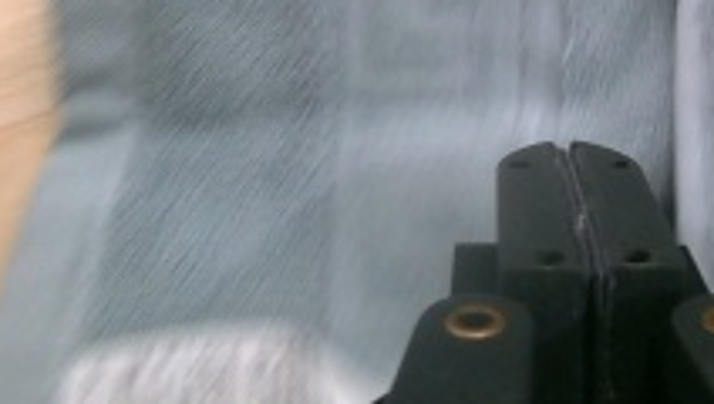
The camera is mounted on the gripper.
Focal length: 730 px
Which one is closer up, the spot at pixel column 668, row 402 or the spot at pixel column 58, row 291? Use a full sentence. Measured from the camera, the closer of the spot at pixel column 668, row 402 and the spot at pixel column 58, row 291 is the spot at pixel column 668, row 402.
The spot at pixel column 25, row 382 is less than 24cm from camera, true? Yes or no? Yes
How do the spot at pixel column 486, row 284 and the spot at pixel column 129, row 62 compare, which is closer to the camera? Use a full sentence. Depth-wise, of the spot at pixel column 486, row 284 and the spot at pixel column 129, row 62, the nearer is the spot at pixel column 486, row 284.
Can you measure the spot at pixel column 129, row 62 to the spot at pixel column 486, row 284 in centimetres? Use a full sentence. The distance separating the spot at pixel column 129, row 62 and the spot at pixel column 486, row 284 is roughly 11.8cm.
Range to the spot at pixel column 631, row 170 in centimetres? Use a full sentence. Along the camera's viewing axis, the spot at pixel column 631, row 170 is 10.8cm out.
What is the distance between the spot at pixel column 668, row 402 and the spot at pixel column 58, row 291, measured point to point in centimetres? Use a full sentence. The distance from the spot at pixel column 668, row 402 to the spot at pixel column 58, row 291 is 9.9cm.
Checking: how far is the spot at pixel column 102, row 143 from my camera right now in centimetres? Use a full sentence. In camera coordinates, the spot at pixel column 102, row 143 has a depth of 17.3cm.
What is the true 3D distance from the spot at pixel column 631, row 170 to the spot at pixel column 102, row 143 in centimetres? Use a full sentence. The direct distance between the spot at pixel column 631, row 170 and the spot at pixel column 102, row 143 works out to 11.7cm.
